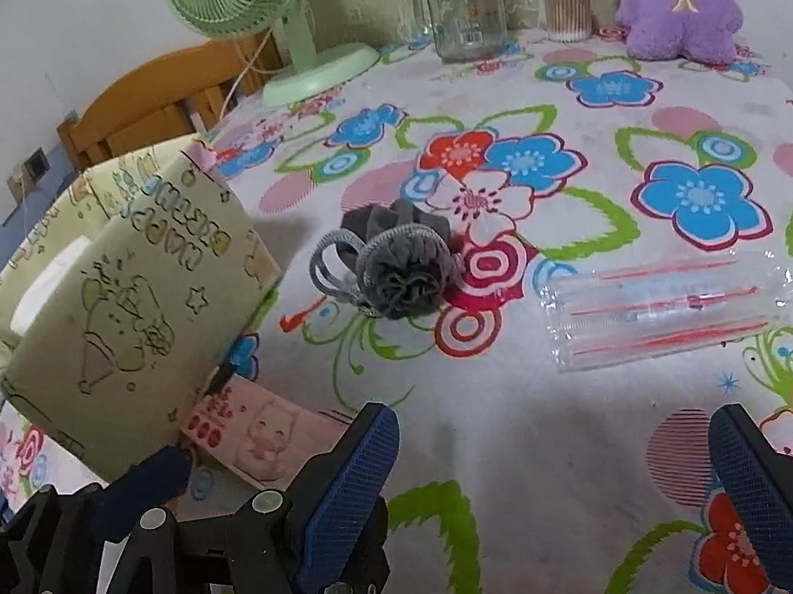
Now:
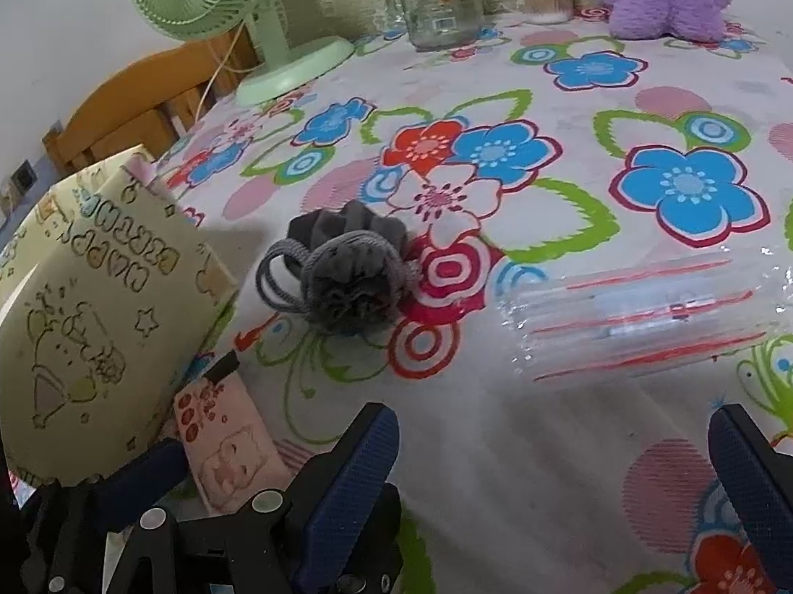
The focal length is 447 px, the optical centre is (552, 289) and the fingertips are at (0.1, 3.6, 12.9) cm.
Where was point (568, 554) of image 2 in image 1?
[601, 506]
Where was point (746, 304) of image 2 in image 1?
[751, 298]
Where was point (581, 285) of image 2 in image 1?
[611, 276]
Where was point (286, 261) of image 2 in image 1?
[339, 249]
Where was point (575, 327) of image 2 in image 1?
[606, 312]
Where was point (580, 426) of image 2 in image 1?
[609, 396]
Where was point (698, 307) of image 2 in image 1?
[711, 298]
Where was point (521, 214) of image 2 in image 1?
[552, 217]
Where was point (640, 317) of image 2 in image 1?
[662, 305]
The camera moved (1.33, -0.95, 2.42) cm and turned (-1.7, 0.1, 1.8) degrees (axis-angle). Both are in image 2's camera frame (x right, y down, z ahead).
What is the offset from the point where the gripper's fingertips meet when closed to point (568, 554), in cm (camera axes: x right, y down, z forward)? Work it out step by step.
Same point in image 1: (601, 506)
Lens distortion: too large to triangulate
Depth by eye ≈ 11.3 cm
Right of the camera ≈ 0.5 cm
Down from the camera ≈ 7.7 cm
Offset = (right, down, depth) - fingertips = (0.5, 7.7, 11.3) - (0.1, 3.6, 12.9) = (0.4, 4.1, -1.6) cm
Would closing now pinch that exact spot? no
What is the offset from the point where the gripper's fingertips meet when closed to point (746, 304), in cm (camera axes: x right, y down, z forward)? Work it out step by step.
Same point in image 1: (751, 298)
Lens distortion: small
Without the rotation = (751, 298) rotated by (1.7, -0.1, -1.8) degrees = (750, 278)
Parallax in y = 278 - 304 = -26 px
Pixels from centre = 278 - 289 = -11 px
Depth = (focal length · move down - pixels from centre · move ahead) / parallax = (447 · (-0.95) - (-11) · 2.42) / (-26) = (-424.65 - (-26.62)) / (-26) = -398.03 / (-26) = 15.3 cm
Right of the camera ≈ 7.1 cm
Down from the camera ≈ 0.5 cm
Offset = (right, down, depth) - fingertips = (7.1, 0.5, 15.3) - (0.1, 3.6, 12.9) = (7.0, -3.1, 2.4) cm
Would closing now pinch that exact spot? no
